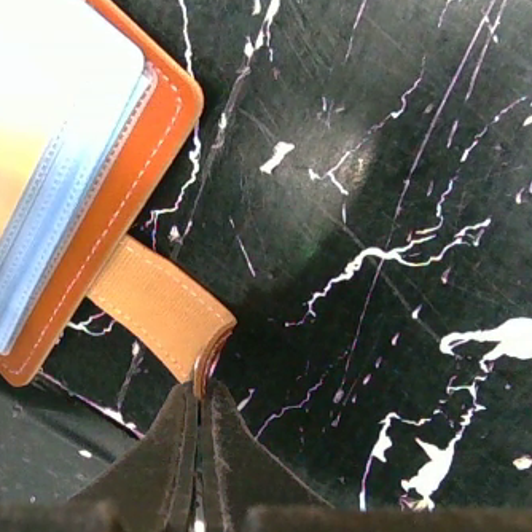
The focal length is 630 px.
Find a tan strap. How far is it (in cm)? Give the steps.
Location: (140, 287)
Edge pixels: (109, 259), (215, 356)
Apparent size = √((215 - 109)² + (356 - 259)²) = 144 px
Physical size ≈ 3.5 cm
Distance from the camera = focal length × physical size / apparent size = 630 × 3.5 / 144 = 15.3 cm
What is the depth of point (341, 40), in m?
0.120
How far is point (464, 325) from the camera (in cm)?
13.2
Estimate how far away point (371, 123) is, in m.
0.124
